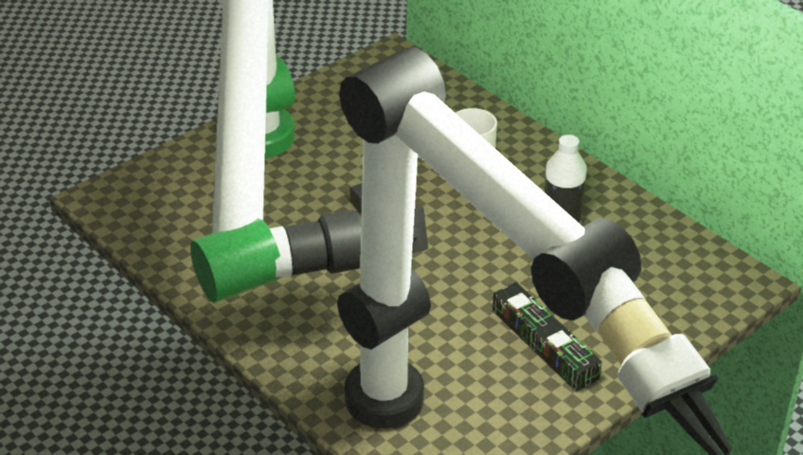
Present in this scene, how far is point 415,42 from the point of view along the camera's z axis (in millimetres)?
2811

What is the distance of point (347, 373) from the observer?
6.888ft

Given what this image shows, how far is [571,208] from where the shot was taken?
229.5 centimetres

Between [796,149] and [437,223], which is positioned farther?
[437,223]

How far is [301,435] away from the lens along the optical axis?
2035 mm

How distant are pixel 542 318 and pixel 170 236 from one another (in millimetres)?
612

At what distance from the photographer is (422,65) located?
66.47 inches

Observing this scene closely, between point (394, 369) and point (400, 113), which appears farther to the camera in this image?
point (394, 369)

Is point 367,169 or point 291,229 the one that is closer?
point 367,169

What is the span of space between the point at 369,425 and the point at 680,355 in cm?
58.1

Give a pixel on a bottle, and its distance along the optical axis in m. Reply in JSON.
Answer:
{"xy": [566, 177], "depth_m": 2.255}

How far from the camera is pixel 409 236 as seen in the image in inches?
72.28

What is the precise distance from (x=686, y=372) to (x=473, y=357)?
606 millimetres

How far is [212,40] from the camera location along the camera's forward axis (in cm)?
412.2

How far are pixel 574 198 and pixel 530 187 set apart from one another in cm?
64.6

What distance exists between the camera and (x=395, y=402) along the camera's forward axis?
2011 millimetres

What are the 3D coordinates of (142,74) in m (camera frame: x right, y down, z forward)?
(-0.703, -0.415, 3.993)

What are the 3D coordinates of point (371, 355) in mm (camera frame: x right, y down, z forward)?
(-40, 171, 1963)
